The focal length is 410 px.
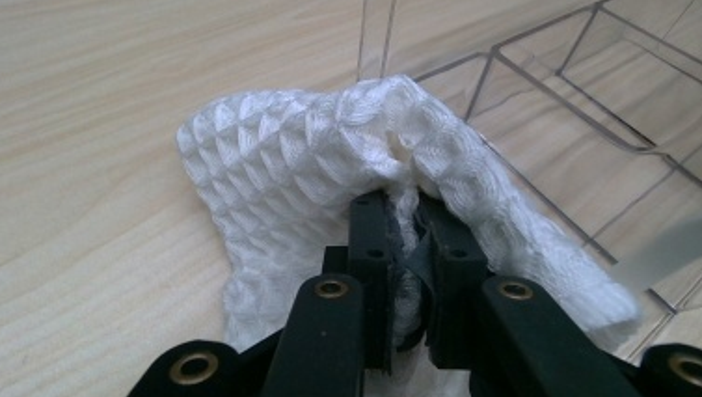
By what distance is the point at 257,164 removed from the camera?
125mm

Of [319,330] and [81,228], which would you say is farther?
[81,228]

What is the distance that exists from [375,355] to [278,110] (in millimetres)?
77

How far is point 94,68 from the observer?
0.203 meters

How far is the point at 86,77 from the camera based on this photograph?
19.9 cm

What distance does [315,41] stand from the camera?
23.1cm

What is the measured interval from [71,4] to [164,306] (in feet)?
0.631

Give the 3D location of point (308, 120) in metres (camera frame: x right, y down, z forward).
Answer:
(-0.012, -0.021, 0.111)

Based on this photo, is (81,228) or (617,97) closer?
(81,228)

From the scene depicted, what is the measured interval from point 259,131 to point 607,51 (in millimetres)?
244

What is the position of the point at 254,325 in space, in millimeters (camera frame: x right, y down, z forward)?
(-28, 37, 118)

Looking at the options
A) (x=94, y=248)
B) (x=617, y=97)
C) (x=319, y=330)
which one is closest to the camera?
(x=319, y=330)

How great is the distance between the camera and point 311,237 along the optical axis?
0.422ft

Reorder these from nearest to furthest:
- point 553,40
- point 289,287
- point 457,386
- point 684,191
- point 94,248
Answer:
point 457,386
point 289,287
point 94,248
point 684,191
point 553,40

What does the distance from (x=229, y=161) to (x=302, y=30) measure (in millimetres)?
135

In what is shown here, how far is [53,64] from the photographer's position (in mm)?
202

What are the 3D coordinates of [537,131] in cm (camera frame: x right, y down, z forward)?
(9.6, -3.5, 20.6)

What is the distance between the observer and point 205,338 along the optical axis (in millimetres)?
132

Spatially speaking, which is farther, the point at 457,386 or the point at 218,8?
the point at 218,8

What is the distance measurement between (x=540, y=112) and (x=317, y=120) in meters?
0.154

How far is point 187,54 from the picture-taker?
0.215m

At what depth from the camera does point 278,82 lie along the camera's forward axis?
8.21 inches

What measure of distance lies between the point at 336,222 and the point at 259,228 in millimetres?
31
